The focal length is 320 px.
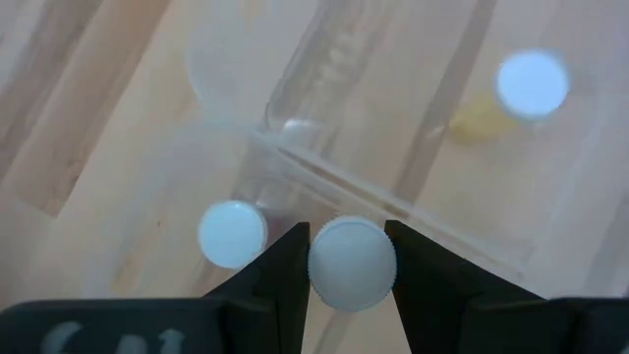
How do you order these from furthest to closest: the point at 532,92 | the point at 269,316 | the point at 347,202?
the point at 347,202, the point at 532,92, the point at 269,316

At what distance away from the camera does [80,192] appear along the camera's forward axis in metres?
0.20

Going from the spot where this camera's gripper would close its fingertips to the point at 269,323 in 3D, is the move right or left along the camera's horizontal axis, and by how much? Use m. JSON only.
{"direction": "left", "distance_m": 0.018}

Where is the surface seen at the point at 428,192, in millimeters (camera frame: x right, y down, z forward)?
(65, 7, 188)

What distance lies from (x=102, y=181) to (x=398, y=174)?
0.606 ft

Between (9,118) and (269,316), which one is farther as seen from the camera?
(9,118)

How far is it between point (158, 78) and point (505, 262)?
24.0 cm

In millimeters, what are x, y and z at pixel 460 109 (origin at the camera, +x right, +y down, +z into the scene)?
(85, -42, 187)

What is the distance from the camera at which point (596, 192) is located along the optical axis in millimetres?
182

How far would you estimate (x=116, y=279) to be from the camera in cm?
19.4

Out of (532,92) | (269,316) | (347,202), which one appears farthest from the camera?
(347,202)

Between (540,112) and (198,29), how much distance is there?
0.645 ft

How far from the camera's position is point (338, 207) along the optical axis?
0.624 feet

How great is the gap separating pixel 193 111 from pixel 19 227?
134 mm

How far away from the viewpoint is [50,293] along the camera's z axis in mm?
196

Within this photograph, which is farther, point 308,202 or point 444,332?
point 308,202

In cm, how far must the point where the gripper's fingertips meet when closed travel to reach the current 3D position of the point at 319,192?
8.3

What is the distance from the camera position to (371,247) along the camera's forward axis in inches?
3.65

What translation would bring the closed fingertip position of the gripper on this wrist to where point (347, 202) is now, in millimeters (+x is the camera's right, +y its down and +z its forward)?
(8, -6, 81)

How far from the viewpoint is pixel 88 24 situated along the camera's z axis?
8.23 inches

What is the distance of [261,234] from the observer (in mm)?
125

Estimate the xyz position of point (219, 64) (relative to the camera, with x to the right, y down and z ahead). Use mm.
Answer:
(-62, -74, 202)

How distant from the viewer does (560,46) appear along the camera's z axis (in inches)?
7.49

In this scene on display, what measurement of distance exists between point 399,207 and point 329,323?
79 mm

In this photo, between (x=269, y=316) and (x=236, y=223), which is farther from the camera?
(x=236, y=223)

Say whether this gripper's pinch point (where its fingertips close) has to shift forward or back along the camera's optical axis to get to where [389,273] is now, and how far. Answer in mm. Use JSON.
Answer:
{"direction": "back", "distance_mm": 18}
